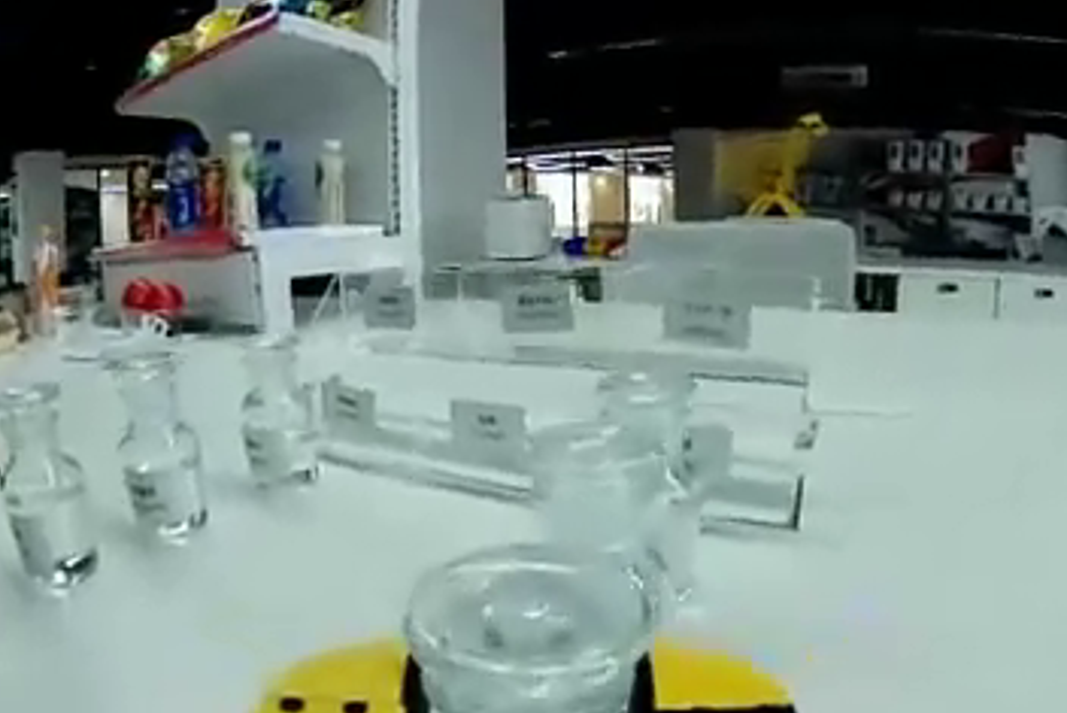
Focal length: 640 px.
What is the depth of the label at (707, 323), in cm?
36.1
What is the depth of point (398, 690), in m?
0.08
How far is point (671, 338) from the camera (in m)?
0.36
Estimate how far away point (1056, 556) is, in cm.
21.7
